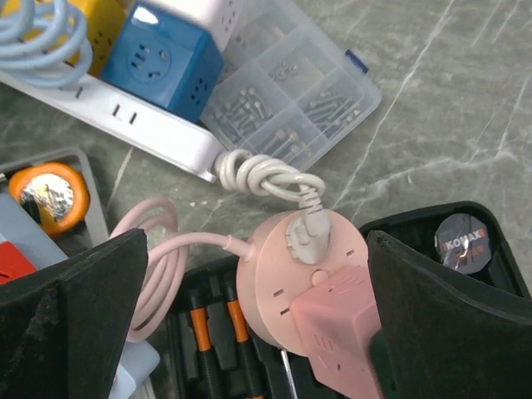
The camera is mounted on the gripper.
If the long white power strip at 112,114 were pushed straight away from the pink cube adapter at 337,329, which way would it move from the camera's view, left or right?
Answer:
Left.
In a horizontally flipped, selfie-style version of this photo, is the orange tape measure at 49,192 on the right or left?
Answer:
Right.
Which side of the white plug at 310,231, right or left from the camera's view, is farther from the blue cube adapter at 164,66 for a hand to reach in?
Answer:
Right.
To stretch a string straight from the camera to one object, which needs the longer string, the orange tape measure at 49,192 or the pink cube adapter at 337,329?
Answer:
The orange tape measure.
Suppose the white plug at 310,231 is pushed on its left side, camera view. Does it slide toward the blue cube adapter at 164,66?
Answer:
No.
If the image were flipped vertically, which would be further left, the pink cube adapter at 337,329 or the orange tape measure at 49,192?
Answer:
The orange tape measure.
